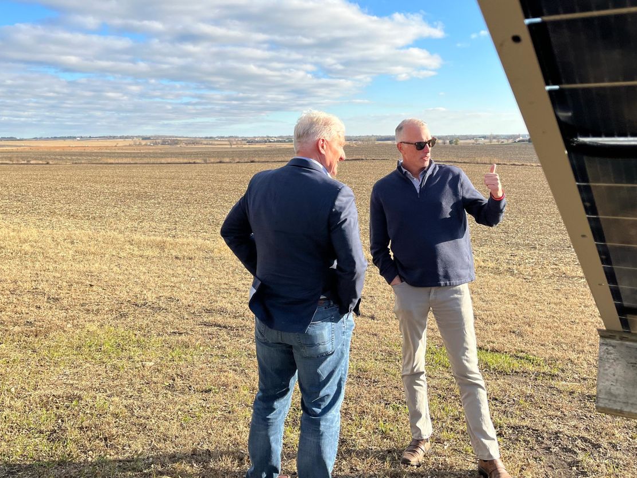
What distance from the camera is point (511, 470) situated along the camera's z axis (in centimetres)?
360

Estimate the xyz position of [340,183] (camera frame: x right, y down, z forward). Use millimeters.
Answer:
(108, -273, 2606)

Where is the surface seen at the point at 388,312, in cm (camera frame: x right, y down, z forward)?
(102, 107, 772)

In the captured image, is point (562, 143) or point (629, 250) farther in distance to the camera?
point (629, 250)

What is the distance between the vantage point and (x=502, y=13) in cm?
124

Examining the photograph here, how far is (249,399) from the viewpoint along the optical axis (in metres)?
4.69

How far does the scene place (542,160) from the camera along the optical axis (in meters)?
1.61

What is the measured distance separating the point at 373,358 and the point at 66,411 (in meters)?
3.04

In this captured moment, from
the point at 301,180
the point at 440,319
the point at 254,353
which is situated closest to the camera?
the point at 301,180

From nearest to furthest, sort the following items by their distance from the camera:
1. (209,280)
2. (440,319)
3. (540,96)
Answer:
(540,96)
(440,319)
(209,280)

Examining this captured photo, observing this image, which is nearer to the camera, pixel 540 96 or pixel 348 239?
pixel 540 96

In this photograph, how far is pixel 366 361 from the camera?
224 inches

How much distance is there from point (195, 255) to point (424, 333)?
27.5ft

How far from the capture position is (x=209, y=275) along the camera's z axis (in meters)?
9.64

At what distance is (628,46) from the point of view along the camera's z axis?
1357 mm

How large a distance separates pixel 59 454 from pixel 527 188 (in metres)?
30.9

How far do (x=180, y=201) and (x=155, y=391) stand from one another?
20051mm

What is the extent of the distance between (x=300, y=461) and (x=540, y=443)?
215cm

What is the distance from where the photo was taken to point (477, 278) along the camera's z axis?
9837 mm

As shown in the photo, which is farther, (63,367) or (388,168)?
(388,168)

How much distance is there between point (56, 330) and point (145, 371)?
6.27ft

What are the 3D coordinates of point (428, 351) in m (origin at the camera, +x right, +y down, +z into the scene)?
(1.24, 1.26, 5.92)

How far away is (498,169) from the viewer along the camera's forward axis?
4632 centimetres
